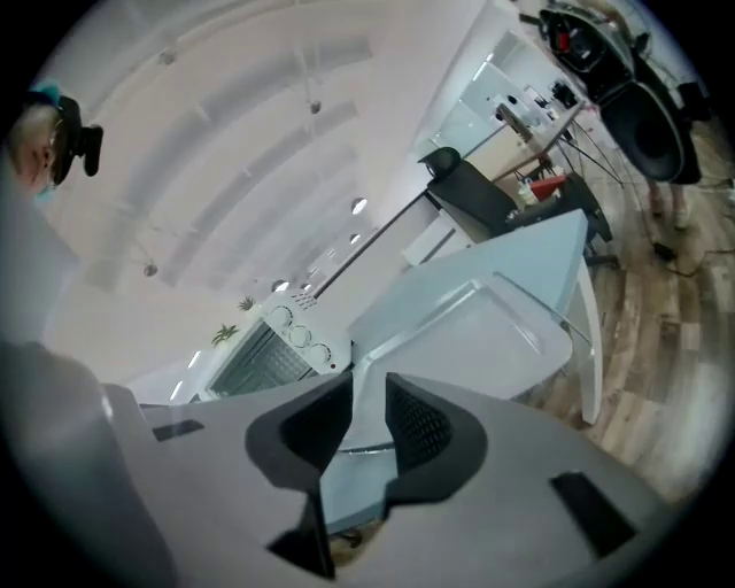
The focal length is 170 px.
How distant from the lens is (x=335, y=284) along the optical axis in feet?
2.979

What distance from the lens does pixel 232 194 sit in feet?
8.012

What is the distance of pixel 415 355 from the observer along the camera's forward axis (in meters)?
0.274

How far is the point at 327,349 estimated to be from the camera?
0.393 m

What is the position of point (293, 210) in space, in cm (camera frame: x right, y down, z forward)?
(-188.3, -201.8, 393.0)

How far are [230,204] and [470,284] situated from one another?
3.935 metres

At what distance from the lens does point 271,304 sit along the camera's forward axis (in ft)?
1.240

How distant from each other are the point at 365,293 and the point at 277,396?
85.9cm

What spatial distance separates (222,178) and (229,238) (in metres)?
1.377

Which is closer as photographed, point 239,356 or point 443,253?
point 239,356

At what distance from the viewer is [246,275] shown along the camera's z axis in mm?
4219

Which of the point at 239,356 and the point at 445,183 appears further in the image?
the point at 445,183

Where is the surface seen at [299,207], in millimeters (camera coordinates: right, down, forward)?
(-1758, -2128, 3982)

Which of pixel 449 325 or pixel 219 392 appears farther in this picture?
pixel 219 392

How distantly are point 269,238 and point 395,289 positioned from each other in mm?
4372

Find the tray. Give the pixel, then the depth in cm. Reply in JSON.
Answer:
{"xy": [482, 334], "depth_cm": 19.1}

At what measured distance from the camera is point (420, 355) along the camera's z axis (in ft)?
0.860

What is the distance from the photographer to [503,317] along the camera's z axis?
0.182 meters
